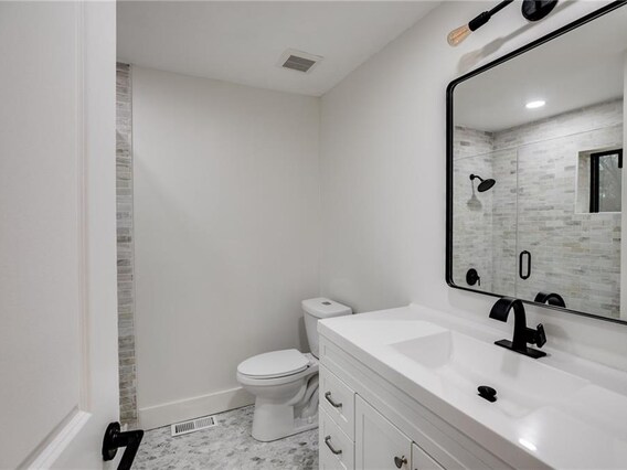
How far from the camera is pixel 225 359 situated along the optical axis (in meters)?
2.51

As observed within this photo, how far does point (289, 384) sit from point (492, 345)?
1.31 m

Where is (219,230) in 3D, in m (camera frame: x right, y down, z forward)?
(-0.70, -0.04, 2.49)

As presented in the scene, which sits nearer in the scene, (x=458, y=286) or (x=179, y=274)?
(x=458, y=286)

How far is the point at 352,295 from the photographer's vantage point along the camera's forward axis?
2.38 metres

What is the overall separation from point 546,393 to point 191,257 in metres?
2.15

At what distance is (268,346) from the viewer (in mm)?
2660

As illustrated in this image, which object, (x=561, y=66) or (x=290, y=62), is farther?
(x=290, y=62)

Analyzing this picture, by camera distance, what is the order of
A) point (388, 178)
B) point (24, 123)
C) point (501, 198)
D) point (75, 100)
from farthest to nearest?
point (388, 178) > point (501, 198) > point (75, 100) > point (24, 123)

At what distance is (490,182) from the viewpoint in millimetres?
1407

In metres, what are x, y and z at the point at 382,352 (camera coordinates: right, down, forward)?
(0.25, 0.42, 1.20)

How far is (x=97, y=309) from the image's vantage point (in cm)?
64

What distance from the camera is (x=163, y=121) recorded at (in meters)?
2.31

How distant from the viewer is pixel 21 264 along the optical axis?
419 mm

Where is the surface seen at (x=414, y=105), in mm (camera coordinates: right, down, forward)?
(546, -702, 1798)

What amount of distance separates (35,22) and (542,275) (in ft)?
4.90

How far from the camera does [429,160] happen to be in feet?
5.59

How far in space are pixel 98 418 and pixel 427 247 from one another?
4.91ft

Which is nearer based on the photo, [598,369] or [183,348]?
[598,369]

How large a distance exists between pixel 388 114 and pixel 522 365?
149 centimetres

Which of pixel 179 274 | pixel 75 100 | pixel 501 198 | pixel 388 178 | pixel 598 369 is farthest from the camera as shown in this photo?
pixel 179 274

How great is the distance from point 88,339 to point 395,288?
1.61m

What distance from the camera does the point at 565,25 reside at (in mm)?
1117
